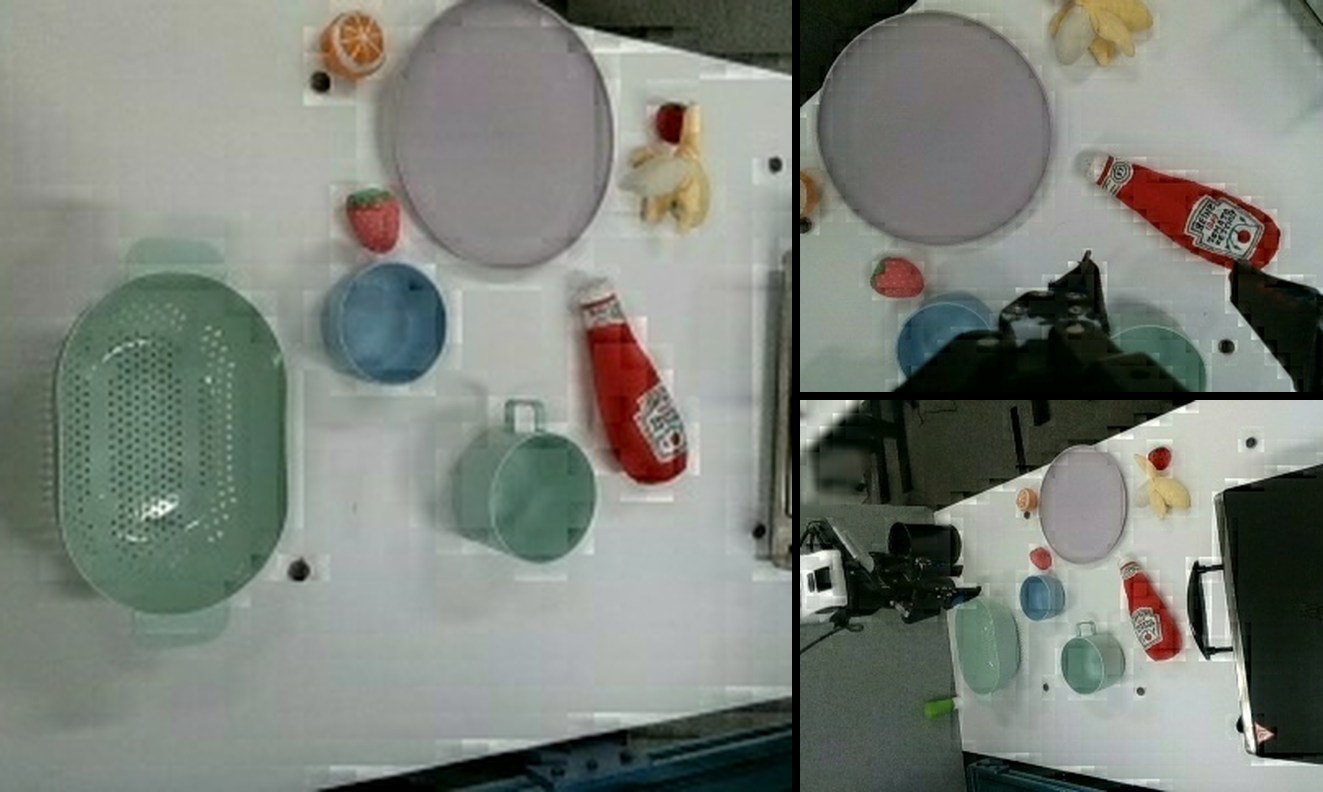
Operator: Does the ketchup located at (1184, 214) lie beyond 90cm of the camera? Reply YES or NO.
Robot: NO
Operator: distance from camera to the spot at (1241, 162)? Tell me briefly.
Robot: Somewhere near 56cm.
Operator: I want to know how far the spot at (1276, 168) is from the camera. Tell me briefly.
Robot: The camera is 56cm from the spot at (1276, 168).
Operator: Where along the depth axis is the spot at (925, 123), counting from the camera? Tell me briefly.
Robot: It's roughly 56cm from the lens.
Operator: How long would a straight line from the spot at (825, 291) to the ketchup located at (1184, 214) be? Tell me briefly.
Robot: roughly 41cm
Operator: Camera distance of the spot at (825, 291)? Tell me briefly.
Robot: Its depth is about 58cm.
Operator: What is the depth value of the spot at (830, 128)? Tell me briefly.
Robot: The camera is 54cm from the spot at (830, 128).
Operator: Depth to the spot at (1104, 87), please. Tell me briefly.
Robot: 56cm or so.
